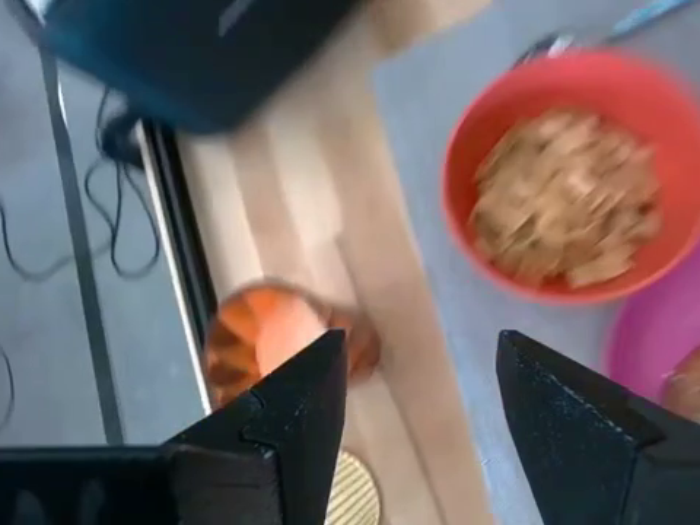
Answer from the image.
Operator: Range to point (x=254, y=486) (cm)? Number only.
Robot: 5
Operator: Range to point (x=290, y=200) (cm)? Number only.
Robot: 42
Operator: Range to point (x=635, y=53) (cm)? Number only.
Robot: 32
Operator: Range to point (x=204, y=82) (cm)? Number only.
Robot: 38
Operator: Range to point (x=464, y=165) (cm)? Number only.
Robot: 31
